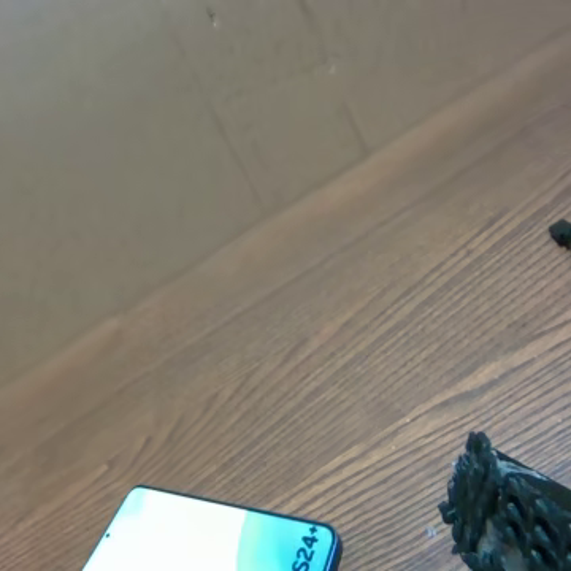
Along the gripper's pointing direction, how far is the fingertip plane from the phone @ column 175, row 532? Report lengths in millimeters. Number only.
139
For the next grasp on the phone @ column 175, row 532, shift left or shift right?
left
